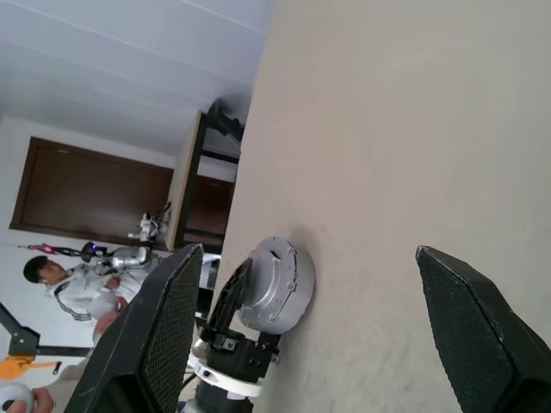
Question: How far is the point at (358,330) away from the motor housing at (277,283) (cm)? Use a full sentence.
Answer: The straight-line distance between the point at (358,330) and the motor housing at (277,283) is 9.0 cm.

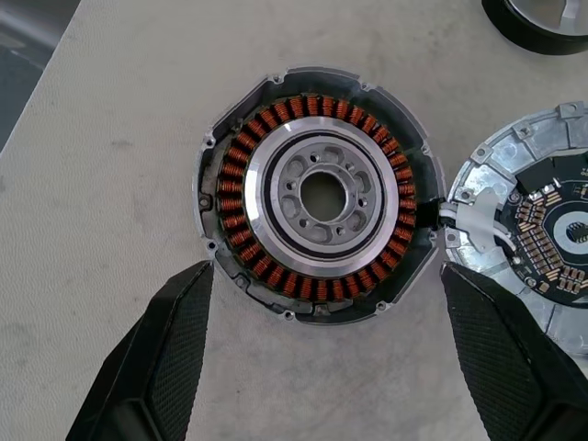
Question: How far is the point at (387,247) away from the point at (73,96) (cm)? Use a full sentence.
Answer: The straight-line distance between the point at (387,247) and the point at (73,96) is 12.9 cm.

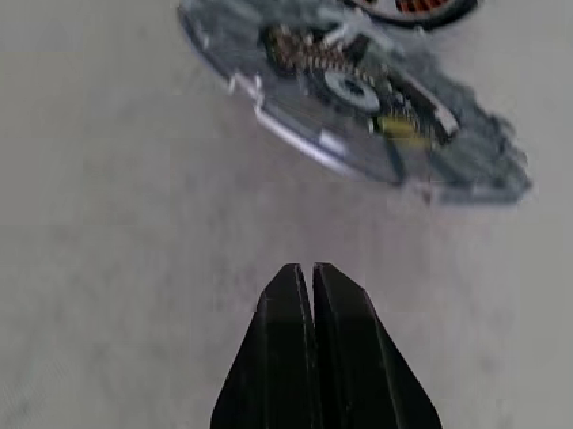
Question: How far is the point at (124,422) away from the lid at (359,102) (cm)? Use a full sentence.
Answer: The straight-line distance between the point at (124,422) and the lid at (359,102) is 10.8 cm.

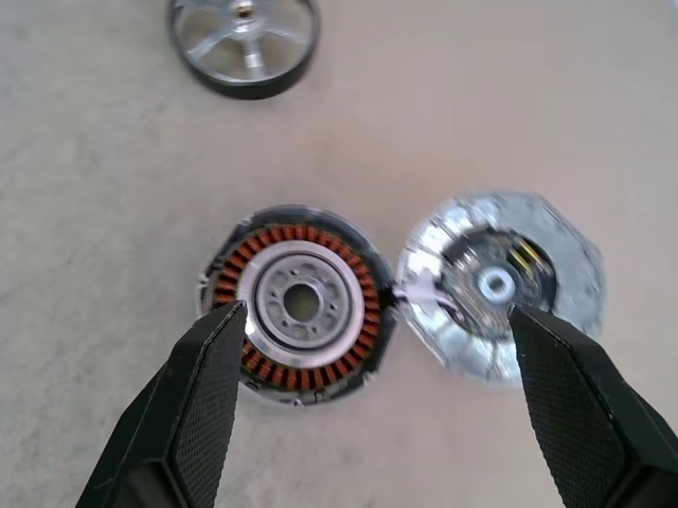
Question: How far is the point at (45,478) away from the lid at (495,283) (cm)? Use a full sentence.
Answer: The straight-line distance between the point at (45,478) and the lid at (495,283) is 18.9 cm.

